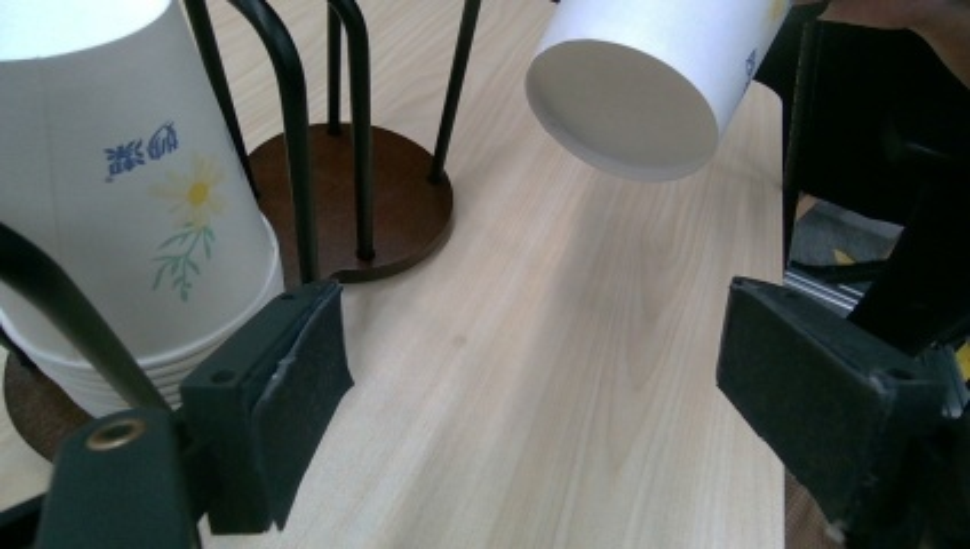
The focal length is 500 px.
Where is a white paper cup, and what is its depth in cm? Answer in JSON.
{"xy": [643, 62], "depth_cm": 11.1}
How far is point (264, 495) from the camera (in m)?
0.066
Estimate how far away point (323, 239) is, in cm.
22.7
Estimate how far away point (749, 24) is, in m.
0.119
